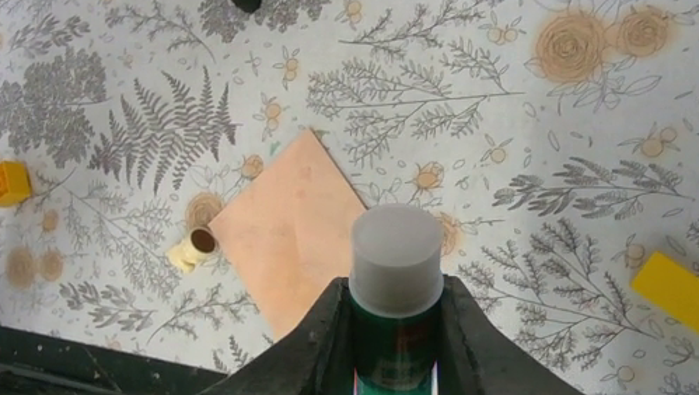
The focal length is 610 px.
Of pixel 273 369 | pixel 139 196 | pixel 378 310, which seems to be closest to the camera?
pixel 273 369

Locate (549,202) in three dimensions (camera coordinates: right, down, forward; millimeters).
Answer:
(121, 3, 357)

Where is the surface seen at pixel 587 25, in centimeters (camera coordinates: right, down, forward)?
(14.3, -10.3, 35.4)

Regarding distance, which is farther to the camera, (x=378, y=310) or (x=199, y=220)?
(x=199, y=220)

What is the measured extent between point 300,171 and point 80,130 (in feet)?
0.77

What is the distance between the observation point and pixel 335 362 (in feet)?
0.34

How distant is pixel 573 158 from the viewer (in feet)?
1.16

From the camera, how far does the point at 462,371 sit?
0.09 metres

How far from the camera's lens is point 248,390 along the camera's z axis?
81mm

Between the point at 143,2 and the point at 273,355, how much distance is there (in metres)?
0.49

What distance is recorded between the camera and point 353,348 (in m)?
0.13

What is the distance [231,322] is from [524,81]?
0.889 feet

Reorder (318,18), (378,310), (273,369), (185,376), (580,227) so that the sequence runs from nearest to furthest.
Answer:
(273,369)
(378,310)
(580,227)
(318,18)
(185,376)

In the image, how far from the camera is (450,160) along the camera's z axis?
0.39 m

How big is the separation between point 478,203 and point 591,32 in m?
0.12

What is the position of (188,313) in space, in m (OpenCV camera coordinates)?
(-0.124, 0.090, 0.478)

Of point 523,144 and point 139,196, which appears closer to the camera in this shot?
point 523,144

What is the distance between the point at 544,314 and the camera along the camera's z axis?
35.3 centimetres

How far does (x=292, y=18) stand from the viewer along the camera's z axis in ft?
1.49

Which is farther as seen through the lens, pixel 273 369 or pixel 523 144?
pixel 523 144

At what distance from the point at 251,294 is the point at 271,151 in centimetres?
10.6

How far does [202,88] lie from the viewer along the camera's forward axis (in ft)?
1.60

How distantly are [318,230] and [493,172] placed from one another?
12.8 cm
